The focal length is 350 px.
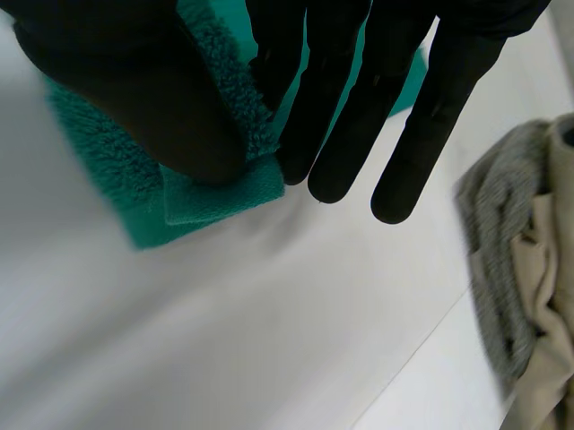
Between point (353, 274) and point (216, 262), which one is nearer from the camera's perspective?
point (216, 262)

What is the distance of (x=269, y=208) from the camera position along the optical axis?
0.201 meters

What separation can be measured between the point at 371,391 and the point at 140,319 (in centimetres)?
15.7

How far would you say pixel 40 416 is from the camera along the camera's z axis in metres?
0.134

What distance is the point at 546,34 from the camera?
20.06 inches

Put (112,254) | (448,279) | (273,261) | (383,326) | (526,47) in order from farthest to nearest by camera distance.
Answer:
(526,47), (448,279), (383,326), (273,261), (112,254)

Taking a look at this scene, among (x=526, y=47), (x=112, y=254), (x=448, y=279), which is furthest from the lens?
(x=526, y=47)

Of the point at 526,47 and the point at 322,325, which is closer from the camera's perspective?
the point at 322,325

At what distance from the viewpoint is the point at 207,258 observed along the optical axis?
177 mm

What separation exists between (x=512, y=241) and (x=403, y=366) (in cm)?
12.9

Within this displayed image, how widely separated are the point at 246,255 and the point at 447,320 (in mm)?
191

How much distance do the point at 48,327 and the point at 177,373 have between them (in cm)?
5.8

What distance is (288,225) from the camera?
20.7 centimetres

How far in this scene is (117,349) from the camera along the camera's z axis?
0.493 feet

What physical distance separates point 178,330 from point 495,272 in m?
0.257

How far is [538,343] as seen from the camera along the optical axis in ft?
0.922

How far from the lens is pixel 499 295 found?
29.5 cm

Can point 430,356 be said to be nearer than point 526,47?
Yes

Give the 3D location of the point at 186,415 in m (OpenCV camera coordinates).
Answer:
(-0.045, 0.094, 0.163)

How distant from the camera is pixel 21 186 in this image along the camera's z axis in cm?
13.7

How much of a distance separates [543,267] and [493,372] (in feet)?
0.393

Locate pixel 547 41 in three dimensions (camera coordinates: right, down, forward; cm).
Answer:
(38.3, -24.8, 50.8)

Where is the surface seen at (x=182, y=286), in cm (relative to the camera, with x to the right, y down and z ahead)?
(-4.8, 3.5, 16.9)
